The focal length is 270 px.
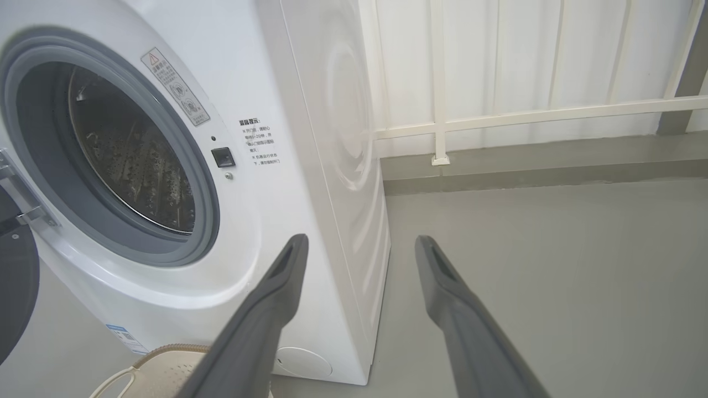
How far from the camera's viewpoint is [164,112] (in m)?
0.290

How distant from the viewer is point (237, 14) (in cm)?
21.1

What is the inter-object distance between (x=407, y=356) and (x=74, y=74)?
0.739 m

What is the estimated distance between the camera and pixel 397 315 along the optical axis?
2.092 feet

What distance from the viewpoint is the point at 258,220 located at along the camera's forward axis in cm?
32.4

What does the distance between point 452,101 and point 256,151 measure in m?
1.018

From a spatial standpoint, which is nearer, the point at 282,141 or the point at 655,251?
the point at 282,141

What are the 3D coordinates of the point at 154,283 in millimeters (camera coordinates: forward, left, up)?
(480, 356, -112)

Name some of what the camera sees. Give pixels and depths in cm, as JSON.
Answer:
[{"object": "white railing", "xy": [498, 116], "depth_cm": 103.1}]

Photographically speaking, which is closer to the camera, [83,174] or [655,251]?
[83,174]

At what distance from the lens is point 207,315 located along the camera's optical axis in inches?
18.19

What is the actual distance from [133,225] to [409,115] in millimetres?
1012

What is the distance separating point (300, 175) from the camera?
0.916 feet

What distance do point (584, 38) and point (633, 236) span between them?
66.5cm

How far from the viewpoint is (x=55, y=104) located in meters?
0.387

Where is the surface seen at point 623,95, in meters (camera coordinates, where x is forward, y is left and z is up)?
(0.901, -0.949, 0.440)

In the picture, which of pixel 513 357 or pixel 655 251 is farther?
pixel 655 251

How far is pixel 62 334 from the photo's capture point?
0.792 m
